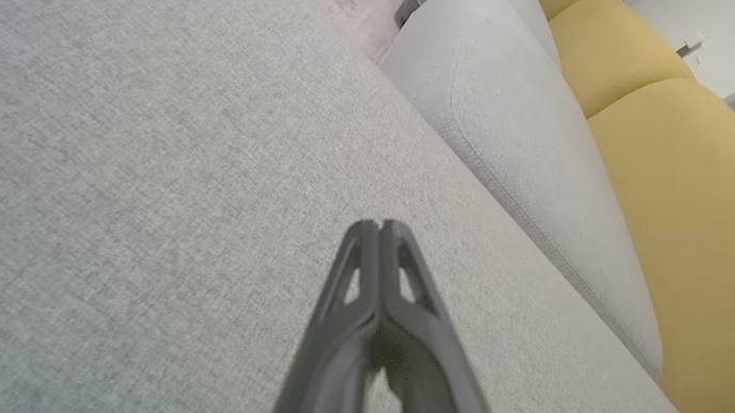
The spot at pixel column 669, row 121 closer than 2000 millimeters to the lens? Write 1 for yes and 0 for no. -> 1
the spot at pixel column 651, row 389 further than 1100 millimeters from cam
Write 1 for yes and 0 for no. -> 0
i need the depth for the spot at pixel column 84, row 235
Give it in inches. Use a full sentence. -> The distance from the camera to the spot at pixel column 84, row 235 is 5.8 inches.
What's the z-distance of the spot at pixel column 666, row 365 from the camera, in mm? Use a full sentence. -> Looking through the camera, the spot at pixel column 666, row 365 is about 819 millimeters away.
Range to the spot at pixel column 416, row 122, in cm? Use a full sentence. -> Along the camera's viewing axis, the spot at pixel column 416, row 122 is 39.8 centimeters out.
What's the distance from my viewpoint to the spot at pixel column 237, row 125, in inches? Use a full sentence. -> The spot at pixel column 237, row 125 has a depth from the camera of 8.6 inches.
